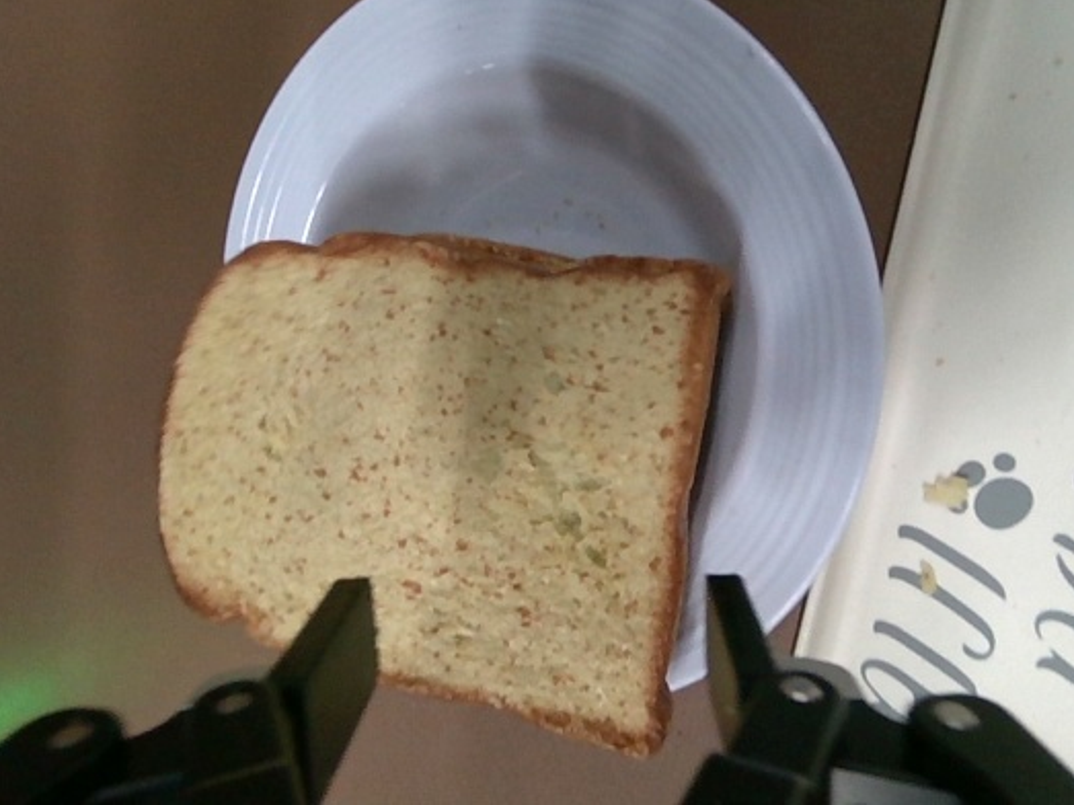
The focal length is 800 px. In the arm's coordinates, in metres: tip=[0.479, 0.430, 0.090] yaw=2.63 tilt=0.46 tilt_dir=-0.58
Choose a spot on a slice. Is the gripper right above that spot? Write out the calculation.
Slice: pixel (456, 419)
Where the gripper would land: (592, 561)
Error right in the picture ≈ -0.033 m
Error up in the picture ≈ 0.032 m
Picture right, in the arm's axes = (cos(yaw), sin(yaw)) = (cos(2.63), sin(2.63)) = (-0.872, 0.490)
Picture up, in the arm's axes = (-sin(yaw), cos(yaw)) = (-0.490, -0.872)
Move = error right × picture right + error up × picture up = -0.033 × (-0.872, 0.490) + 0.032 × (-0.490, -0.872) = (0.013, -0.044) m
Target = tip + move = (0.479, 0.430) + (0.013, -0.044) = (0.492, 0.386) m
Length of the move = √(0.013² + (-0.044)²) = 0.046 m
Lined up (within 0.02 m)? 0.046 ≥ 0.02, so no
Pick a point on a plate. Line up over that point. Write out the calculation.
Plate: pixel (534, 95)
Where the gripper would land: (592, 561)
Error right in the picture ≈ -0.039 m
Error up in the picture ≈ 0.118 m
Picture right, in the arm's axes = (cos(yaw), sin(yaw)) = (cos(2.63), sin(2.63)) = (-0.872, 0.490)
Picture up, in the arm's axes = (-sin(yaw), cos(yaw)) = (-0.490, -0.872)
Move = error right × picture right + error up × picture up = -0.039 × (-0.872, 0.490) + 0.118 × (-0.490, -0.872) = (-0.024, -0.122) m
Target = tip + move = (0.479, 0.430) + (-0.024, -0.122) = (0.455, 0.308) m
Length of the move = √((-0.024)² + (-0.122)²) = 0.124 m
Lined up before moving (within 0.02 m)? 0.124 ≥ 0.02, so no
